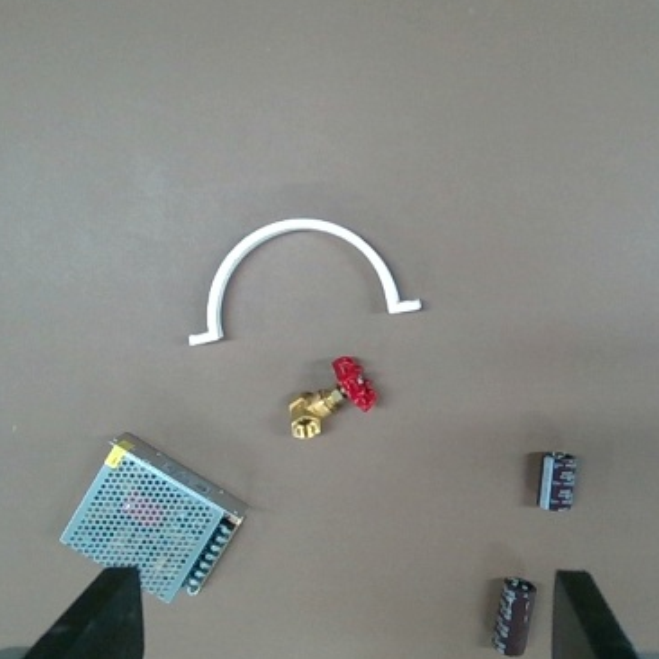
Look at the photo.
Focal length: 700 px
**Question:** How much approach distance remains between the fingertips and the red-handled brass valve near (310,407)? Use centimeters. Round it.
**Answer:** around 43 cm

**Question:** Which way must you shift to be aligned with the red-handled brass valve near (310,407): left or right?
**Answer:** left

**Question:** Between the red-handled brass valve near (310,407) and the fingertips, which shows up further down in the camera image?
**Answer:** the fingertips

